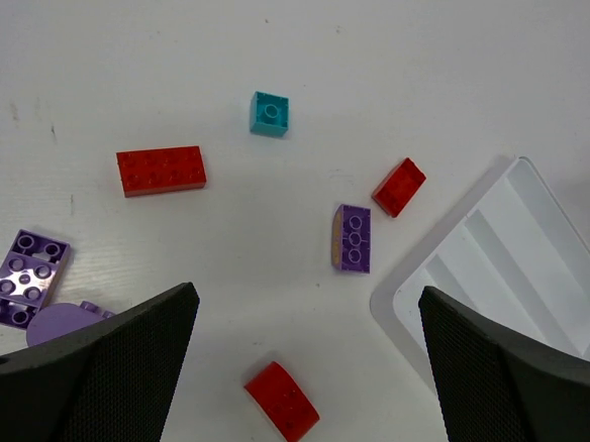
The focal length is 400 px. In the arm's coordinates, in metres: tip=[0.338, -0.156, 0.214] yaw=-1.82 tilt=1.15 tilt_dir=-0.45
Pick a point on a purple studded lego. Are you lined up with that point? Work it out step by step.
Purple studded lego: at (32, 266)
Spot straight below the gripper: (217, 314)
Error right in the image ≈ -0.129 m
Error up in the image ≈ 0.027 m
Image right, in the arm's axes = (cos(yaw), sin(yaw)) = (cos(-1.82), sin(-1.82)) = (-0.247, -0.969)
Image up, in the arm's axes = (-sin(yaw), cos(yaw)) = (0.969, -0.247)
Move = error right · image right + error up · image up = -0.129 · (-0.247, -0.969) + 0.027 · (0.969, -0.247) = (0.058, 0.118) m
New position = tip + move = (0.338, -0.156) + (0.058, 0.118) = (0.396, -0.038) m
Length of the move = √(0.058² + 0.118²) = 0.131 m
Lined up (within 0.02 m)? 0.131 ≥ 0.02, so no
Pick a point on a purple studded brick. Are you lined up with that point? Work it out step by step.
Purple studded brick: at (57, 320)
Spot straight below the gripper: (217, 314)
Error right in the image ≈ -0.108 m
Error up in the image ≈ -0.009 m
Image right, in the arm's axes = (cos(yaw), sin(yaw)) = (cos(-1.82), sin(-1.82)) = (-0.247, -0.969)
Image up, in the arm's axes = (-sin(yaw), cos(yaw)) = (0.969, -0.247)
Move = error right · image right + error up · image up = -0.108 · (-0.247, -0.969) + (-0.009) · (0.969, -0.247) = (0.018, 0.107) m
New position = tip + move = (0.338, -0.156) + (0.018, 0.107) = (0.356, -0.049) m
Length of the move = √(0.018² + 0.107²) = 0.109 m
Lined up (within 0.02 m)? 0.109 ≥ 0.02, so no
